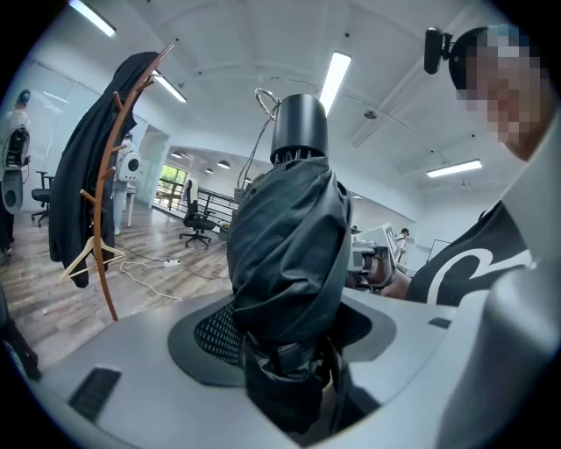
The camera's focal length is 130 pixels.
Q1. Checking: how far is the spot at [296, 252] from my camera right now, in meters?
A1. 0.072 meters

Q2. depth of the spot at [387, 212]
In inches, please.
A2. 132.2 inches

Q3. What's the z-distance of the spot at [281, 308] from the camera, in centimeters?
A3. 6.9 centimeters

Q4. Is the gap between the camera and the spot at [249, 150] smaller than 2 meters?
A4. No

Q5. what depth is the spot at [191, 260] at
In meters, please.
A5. 1.759 meters

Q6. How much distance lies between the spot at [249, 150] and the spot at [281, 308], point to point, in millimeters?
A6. 3793 millimeters

